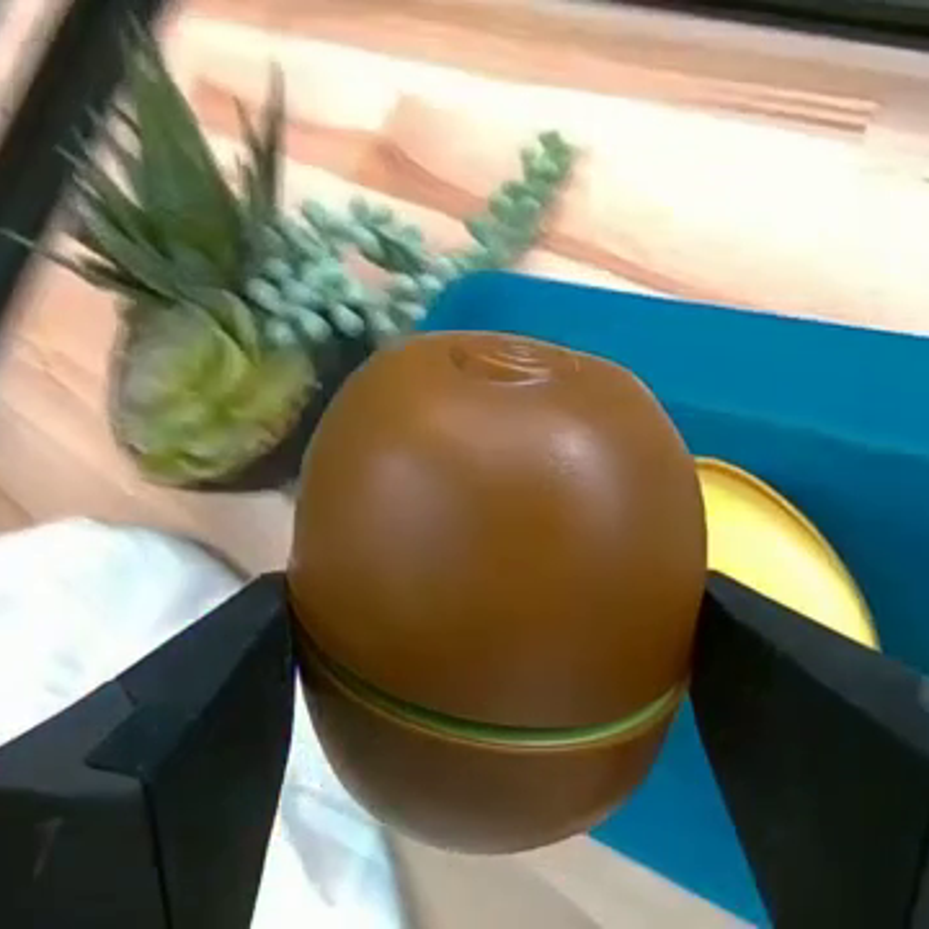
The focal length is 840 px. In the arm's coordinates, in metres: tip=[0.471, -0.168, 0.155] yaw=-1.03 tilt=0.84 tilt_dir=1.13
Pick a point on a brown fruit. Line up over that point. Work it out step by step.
Brown fruit: at (499, 543)
Spot straight below the gripper: (503, 608)
Error right in the image ≈ 0.012 m
Error up in the image ≈ 0.003 m
Image right, in the arm's axes = (cos(yaw), sin(yaw)) = (cos(-1.03), sin(-1.03)) = (0.515, -0.857)
Image up, in the arm's axes = (-sin(yaw), cos(yaw)) = (0.857, 0.515)
Move = error right × image right + error up × image up = 0.012 × (0.515, -0.857) + 0.003 × (0.857, 0.515) = (0.009, -0.009) m
New position = tip + move = (0.471, -0.168) + (0.009, -0.009) = (0.480, -0.177) m
Length of the move = √(0.009² + (-0.009)²) = 0.013 m
Lined up to begin with (within 0.02 m)? 0.013 < 0.02, so yes
